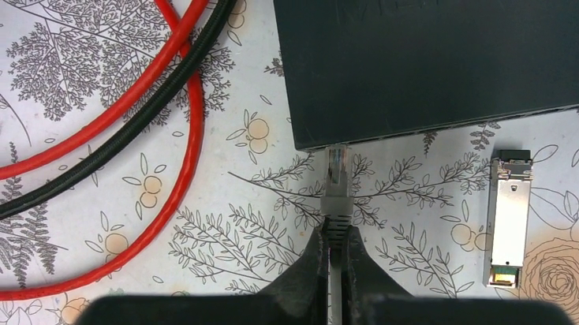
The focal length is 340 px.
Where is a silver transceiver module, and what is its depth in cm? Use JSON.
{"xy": [512, 166], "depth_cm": 13.8}
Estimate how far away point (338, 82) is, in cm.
13.1
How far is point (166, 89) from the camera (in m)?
0.155
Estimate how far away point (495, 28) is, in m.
0.123
